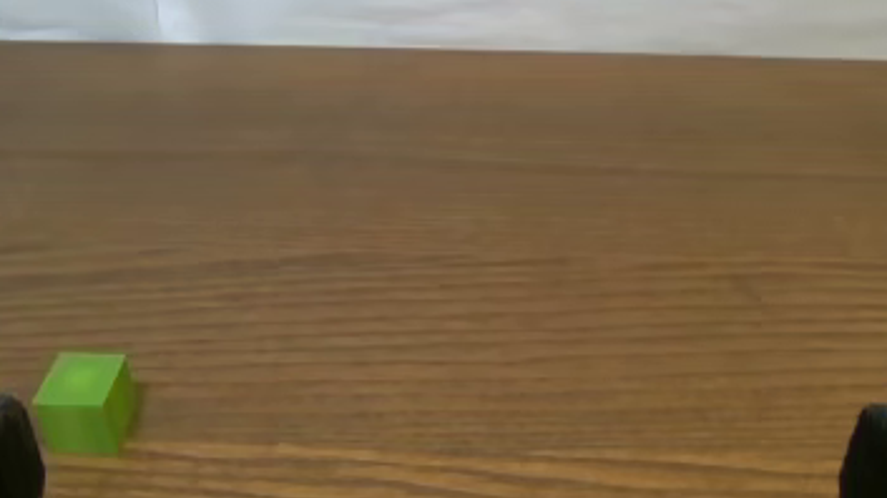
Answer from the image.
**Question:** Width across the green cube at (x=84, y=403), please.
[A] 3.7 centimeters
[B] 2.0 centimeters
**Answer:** A

